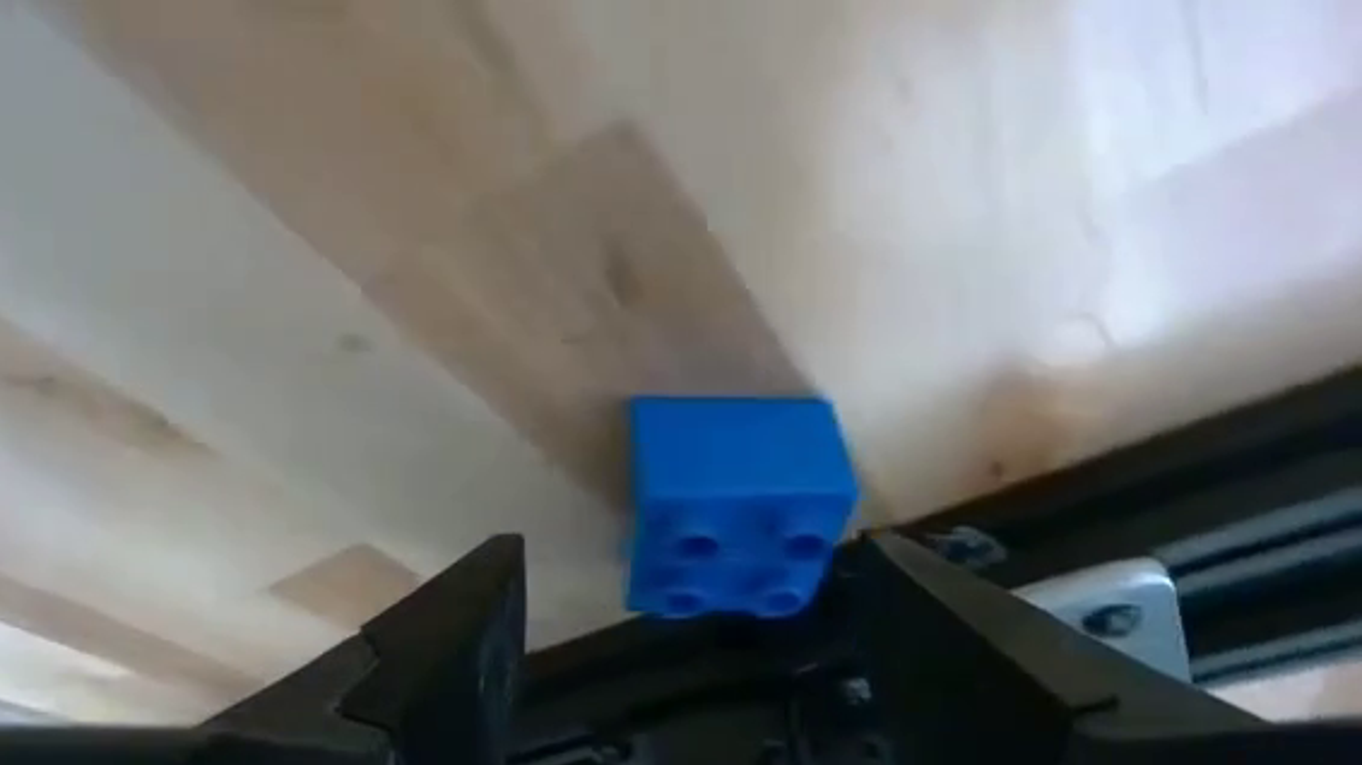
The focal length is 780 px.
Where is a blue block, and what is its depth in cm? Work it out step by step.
Position in the image: (744, 484)
Opposite edges: (634, 507), (853, 507)
Size in the image = 853 − 634 = 219 px
Real size ≈ 3.4 cm
Distance = focal length × real size / size in the image = 780 × 3.4 / 219 = 12.1 cm
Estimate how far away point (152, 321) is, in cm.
11.4
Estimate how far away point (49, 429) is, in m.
0.131
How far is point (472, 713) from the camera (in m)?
0.078
